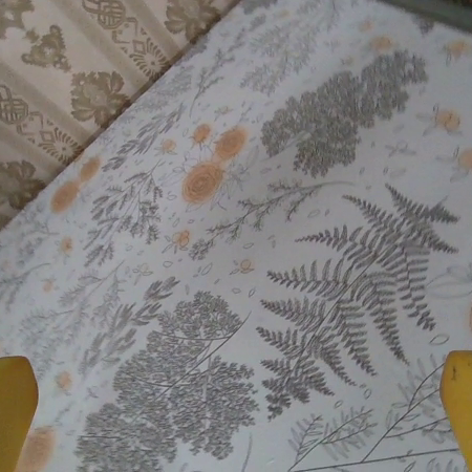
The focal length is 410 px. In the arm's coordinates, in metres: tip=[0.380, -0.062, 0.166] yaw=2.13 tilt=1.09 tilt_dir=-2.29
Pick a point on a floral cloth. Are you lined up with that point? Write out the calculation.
Floral cloth: pixel (323, 210)
Spot straight below the gripper: (383, 433)
Offset right in the image ~ -0.011 m
Offset up in the image ~ 0.137 m
Image right, in the arm's axes = (cos(yaw), sin(yaw)) = (cos(2.13), sin(2.13)) = (-0.531, 0.848)
Image up, in the arm's axes = (-sin(yaw), cos(yaw)) = (-0.848, -0.531)
Move = offset right * image right + offset up * image up = -0.011 * (-0.531, 0.848) + 0.137 * (-0.848, -0.531) = (-0.110, -0.082) m
Target = tip + move = (0.380, -0.062) + (-0.110, -0.082) = (0.270, -0.144) m
Distance to move = sqrt((-0.110)**2 + (-0.082)**2) = 0.137 m
Lined up (within 0.02 m)? 0.137 >= 0.02, so no
